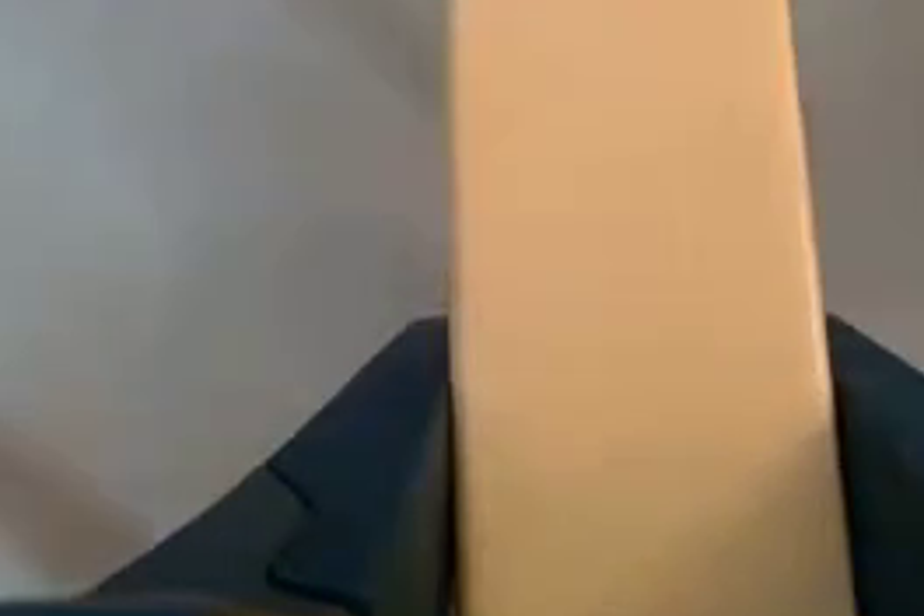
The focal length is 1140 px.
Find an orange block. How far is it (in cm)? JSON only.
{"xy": [638, 344], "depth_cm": 8.4}
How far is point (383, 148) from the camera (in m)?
0.134
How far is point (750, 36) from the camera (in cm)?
8.9
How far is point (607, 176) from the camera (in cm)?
8.7
